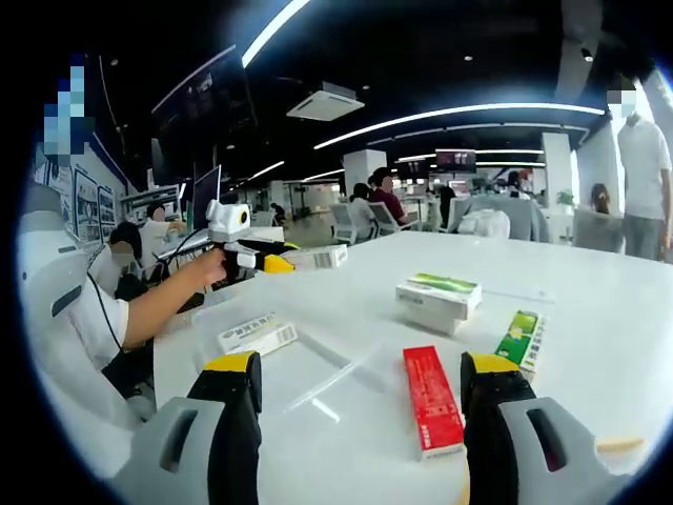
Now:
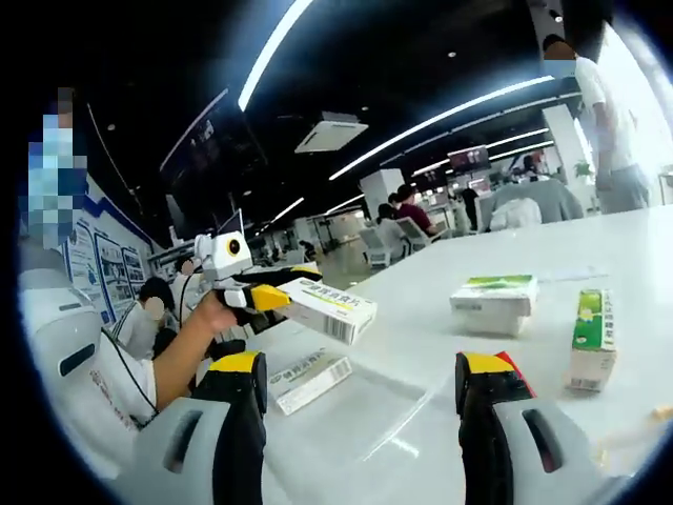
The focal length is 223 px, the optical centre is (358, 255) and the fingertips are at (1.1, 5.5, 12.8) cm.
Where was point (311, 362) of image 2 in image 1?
[261, 323]
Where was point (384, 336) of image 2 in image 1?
[329, 310]
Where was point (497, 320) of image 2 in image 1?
[436, 317]
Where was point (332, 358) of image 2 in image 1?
[281, 322]
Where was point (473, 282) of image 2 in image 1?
[421, 277]
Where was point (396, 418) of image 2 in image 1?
[321, 381]
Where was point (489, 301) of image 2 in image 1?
[431, 298]
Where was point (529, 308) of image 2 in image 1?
[466, 313]
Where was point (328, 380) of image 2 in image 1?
[274, 342]
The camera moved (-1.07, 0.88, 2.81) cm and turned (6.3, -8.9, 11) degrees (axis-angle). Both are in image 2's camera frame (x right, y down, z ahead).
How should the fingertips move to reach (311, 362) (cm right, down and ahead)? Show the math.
In image 1: (261, 323)
Lens distortion: small
Corrected for the turn = (261, 323) rotated by (-6.3, 8.9, -11) degrees = (313, 361)
Disparity in x = 313 − 311 = 2 px, too small to triangulate
Depth by eye ≈ 29.0 cm
Right of the camera ≈ -6.8 cm
Down from the camera ≈ 15.4 cm
From the fingertips = (right, down, depth) − fingertips = (-6.8, 15.4, 29.0) − (1.1, 5.5, 12.8) = (-7.9, 9.9, 16.2) cm
Would the fingertips close on that exact spot? no
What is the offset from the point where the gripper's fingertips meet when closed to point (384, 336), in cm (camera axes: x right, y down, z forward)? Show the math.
In image 1: (329, 310)
Lens distortion: small
Corrected for the turn = (329, 310) rotated by (-6.3, 8.9, -11) degrees = (377, 338)
Disparity in x = 377 − 384 = -7 px, too small to triangulate
Depth by eye ≈ 37.5 cm
Right of the camera ≈ 4.5 cm
Down from the camera ≈ 14.2 cm
From the fingertips = (right, down, depth) − fingertips = (4.5, 14.2, 37.5) − (1.1, 5.5, 12.8) = (3.4, 8.7, 24.7) cm
Would the fingertips close on that exact spot? no
